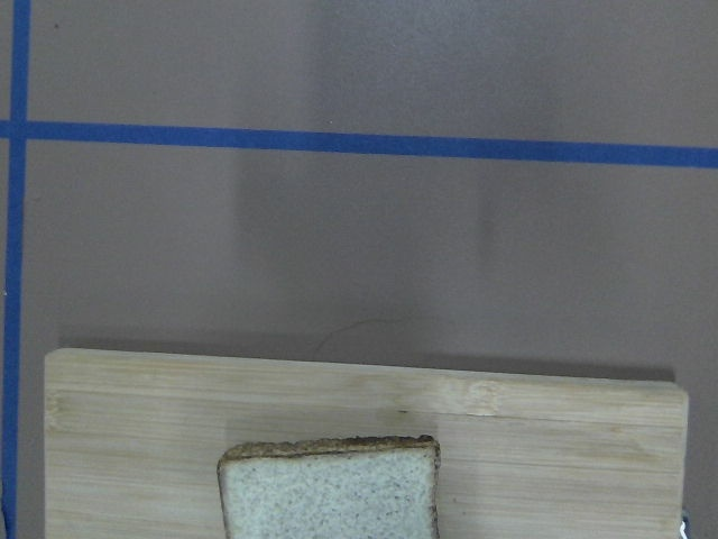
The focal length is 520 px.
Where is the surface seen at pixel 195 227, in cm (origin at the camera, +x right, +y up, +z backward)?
(-9.1, 2.2, -28.6)

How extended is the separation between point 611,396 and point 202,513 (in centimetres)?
22.1

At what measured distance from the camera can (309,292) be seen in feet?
0.93

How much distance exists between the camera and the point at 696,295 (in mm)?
266

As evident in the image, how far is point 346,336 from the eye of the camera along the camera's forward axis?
282mm

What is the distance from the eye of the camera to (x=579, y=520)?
260mm

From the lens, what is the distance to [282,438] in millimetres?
272

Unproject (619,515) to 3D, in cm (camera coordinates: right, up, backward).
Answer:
(13.0, -12.4, -25.9)

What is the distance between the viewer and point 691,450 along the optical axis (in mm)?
269

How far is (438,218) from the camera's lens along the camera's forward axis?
27.5 cm

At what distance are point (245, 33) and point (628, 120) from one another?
206 mm

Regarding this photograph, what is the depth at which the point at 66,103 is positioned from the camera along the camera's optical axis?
288 millimetres

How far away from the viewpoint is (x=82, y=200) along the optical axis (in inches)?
11.44

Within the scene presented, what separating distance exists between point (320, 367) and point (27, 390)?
17.5 centimetres

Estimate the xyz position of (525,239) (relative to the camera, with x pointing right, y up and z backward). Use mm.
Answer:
(86, 15, -271)

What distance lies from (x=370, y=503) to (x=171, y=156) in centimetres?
21.0

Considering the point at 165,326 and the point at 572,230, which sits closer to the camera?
the point at 572,230

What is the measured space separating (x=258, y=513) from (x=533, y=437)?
142mm

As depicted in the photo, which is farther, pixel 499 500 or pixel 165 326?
pixel 165 326

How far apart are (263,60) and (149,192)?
95mm
